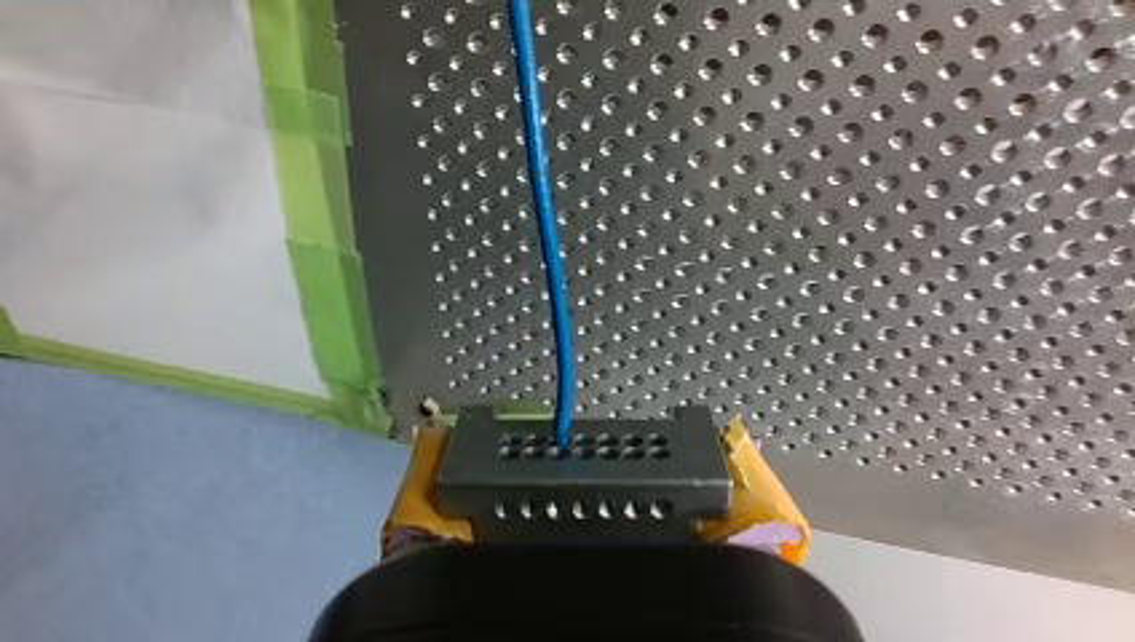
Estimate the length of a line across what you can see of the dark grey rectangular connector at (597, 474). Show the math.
Real size ≈ 4.1 cm
Edge pixels: (440, 474), (729, 474)
Size in the image = 729 − 440 = 289 px
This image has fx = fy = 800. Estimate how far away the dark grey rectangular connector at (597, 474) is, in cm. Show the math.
Distance = focal length × real size ÷ size in the image = 800 × 4.1 ÷ 289 = 11.3 cm
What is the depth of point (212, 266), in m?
0.480
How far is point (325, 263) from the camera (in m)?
0.453
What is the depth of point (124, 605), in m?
0.685
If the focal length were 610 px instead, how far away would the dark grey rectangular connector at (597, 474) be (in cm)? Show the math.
Distance = focal length × real size ÷ size in the image = 610 × 4.1 ÷ 289 = 8.7 cm
